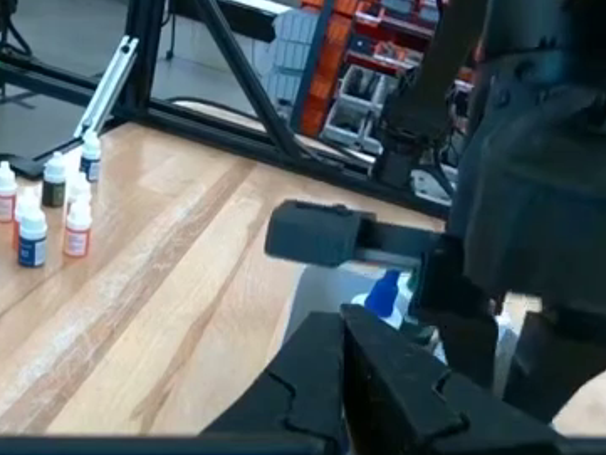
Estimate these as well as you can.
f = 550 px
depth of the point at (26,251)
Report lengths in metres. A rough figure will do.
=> It's roughly 0.38 m from the lens.
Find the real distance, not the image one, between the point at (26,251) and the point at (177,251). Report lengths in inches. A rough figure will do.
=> About 5 in, straight-line.
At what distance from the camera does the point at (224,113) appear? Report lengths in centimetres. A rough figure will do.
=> It's 81 cm away.
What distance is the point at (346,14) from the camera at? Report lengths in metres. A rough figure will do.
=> Looks like 2.39 m.
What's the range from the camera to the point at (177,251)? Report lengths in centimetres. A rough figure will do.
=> It's 47 cm away.
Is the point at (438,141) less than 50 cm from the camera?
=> nope
